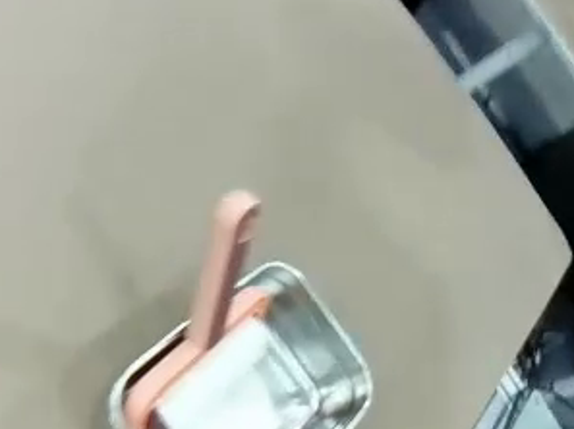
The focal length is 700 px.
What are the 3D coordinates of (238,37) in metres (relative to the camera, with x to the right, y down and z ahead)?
(-0.045, -0.171, 0.664)

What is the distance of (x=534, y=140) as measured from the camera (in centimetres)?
300.9

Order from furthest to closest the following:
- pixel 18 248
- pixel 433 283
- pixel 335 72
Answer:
pixel 335 72 > pixel 433 283 > pixel 18 248

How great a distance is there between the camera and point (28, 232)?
1.454 feet

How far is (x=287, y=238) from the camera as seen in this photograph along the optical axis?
1.904ft

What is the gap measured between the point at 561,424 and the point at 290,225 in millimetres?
598

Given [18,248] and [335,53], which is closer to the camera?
[18,248]

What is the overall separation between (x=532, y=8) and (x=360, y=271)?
4.216 feet

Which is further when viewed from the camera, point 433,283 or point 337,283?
point 433,283

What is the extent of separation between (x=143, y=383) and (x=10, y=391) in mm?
85

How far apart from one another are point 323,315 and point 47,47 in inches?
11.77

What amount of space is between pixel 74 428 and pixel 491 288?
484mm

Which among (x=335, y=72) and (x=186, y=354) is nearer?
(x=186, y=354)

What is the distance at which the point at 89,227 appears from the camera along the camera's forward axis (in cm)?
47.5

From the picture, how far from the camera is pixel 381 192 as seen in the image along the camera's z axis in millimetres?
687

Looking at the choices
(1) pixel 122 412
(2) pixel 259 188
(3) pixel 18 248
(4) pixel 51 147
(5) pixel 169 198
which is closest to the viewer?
(1) pixel 122 412

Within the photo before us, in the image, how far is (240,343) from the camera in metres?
0.443

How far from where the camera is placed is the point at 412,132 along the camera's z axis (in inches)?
30.38

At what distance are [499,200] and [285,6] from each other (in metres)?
0.341

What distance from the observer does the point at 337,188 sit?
64.7cm

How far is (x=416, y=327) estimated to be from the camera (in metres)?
0.628

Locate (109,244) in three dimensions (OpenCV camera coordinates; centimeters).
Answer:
(-12.3, 1.9, 47.8)

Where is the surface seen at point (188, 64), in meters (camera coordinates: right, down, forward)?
(-0.085, -0.133, 0.607)
